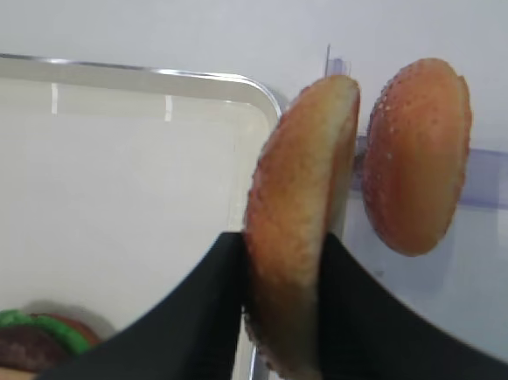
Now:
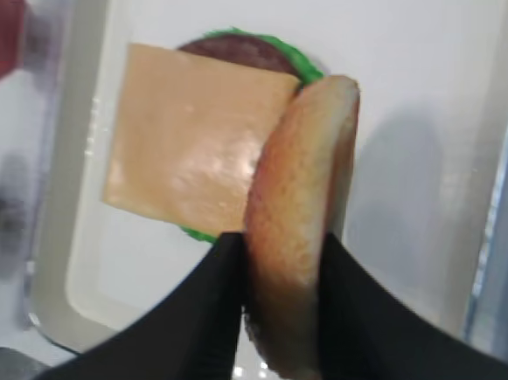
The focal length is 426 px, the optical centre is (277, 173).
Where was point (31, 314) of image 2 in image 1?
out of view
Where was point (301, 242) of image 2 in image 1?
moved
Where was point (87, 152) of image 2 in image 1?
out of view
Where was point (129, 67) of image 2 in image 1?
out of view
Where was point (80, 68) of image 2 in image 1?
out of view
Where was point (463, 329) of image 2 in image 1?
out of view
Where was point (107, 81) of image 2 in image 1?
out of view
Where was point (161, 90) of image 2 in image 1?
out of view
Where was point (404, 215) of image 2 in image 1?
out of view
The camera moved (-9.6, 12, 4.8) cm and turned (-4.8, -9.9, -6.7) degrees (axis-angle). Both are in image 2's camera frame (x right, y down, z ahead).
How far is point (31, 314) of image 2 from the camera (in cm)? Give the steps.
In image 1: out of view, so can't triangulate
Estimated depth ≈ 28.1 cm
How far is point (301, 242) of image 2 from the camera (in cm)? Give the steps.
In image 1: it moved, so can't triangulate
Estimated depth ≈ 9.8 cm
